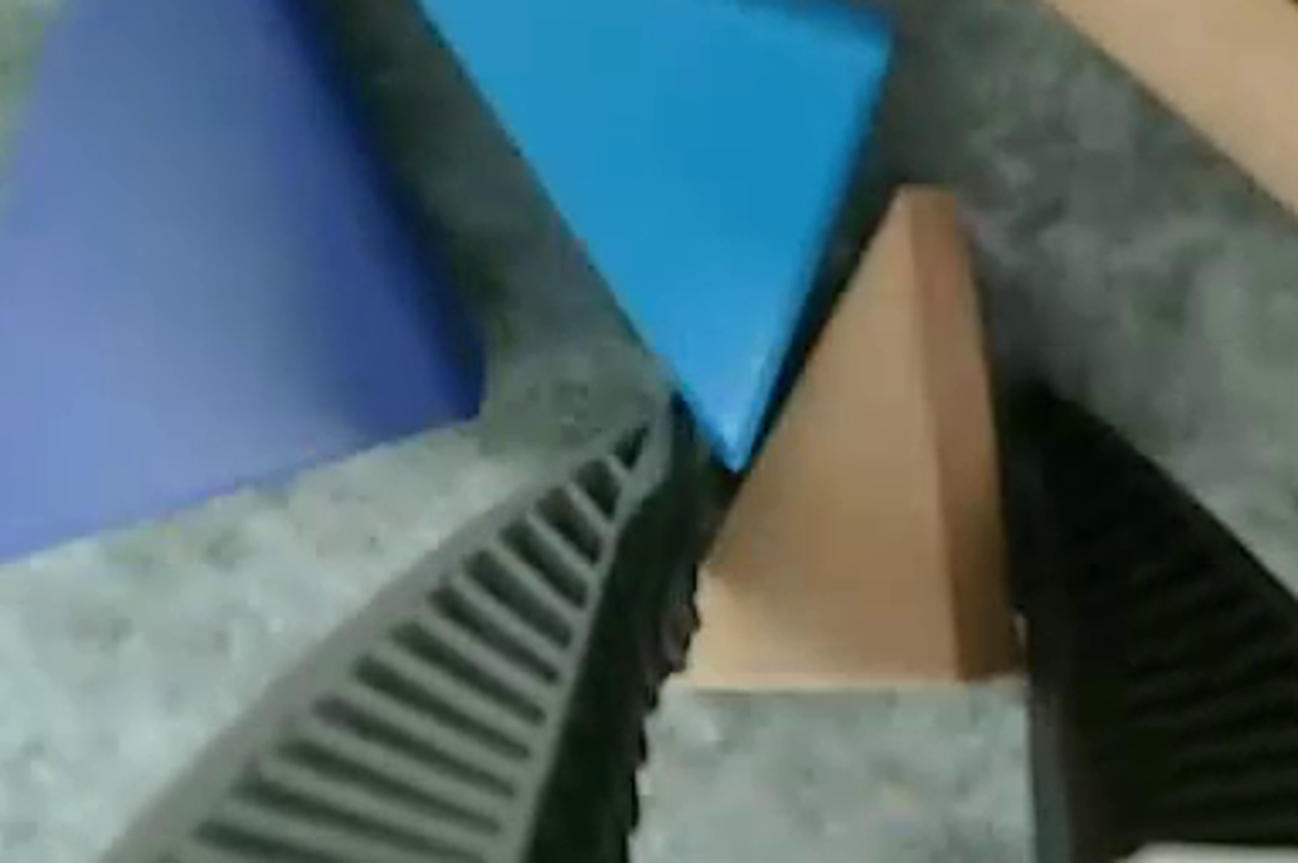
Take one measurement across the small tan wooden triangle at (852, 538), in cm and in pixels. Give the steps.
Real size ≈ 2.9 cm
Endpoints: (852, 273), (852, 688)
Size in the image = 688 - 273 = 415 px
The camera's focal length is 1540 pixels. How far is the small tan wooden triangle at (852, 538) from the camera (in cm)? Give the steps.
Distance from the camera = focal length × real size / size in the image = 1540 × 2.9 / 415 = 10.8 cm
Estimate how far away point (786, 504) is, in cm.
10.9
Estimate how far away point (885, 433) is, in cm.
10.5
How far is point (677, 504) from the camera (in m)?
0.108
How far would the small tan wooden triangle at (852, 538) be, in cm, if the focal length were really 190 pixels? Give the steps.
Distance from the camera = focal length × real size / size in the image = 190 × 2.9 / 415 = 1.3 cm
